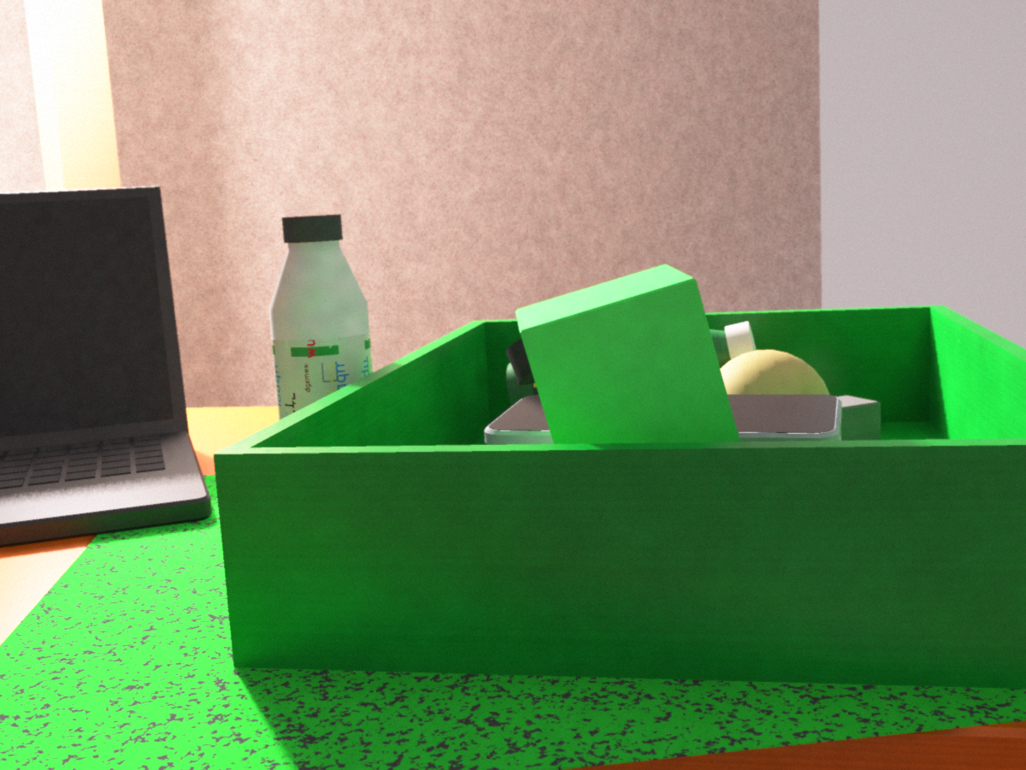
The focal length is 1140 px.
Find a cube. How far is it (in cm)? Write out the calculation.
Location: (628, 363)
Opposite edges: (539, 397), (714, 349)
Size in the image = √((714 − 539)² + (397 − 349)²) = 181 px
Actual size ≈ 6.2 cm
Depth = focal length × actual size ÷ size in the image = 1140 × 6.2 ÷ 181 = 39.0 cm
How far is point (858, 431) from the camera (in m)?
0.63
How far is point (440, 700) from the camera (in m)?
0.35
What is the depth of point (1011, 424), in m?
0.50
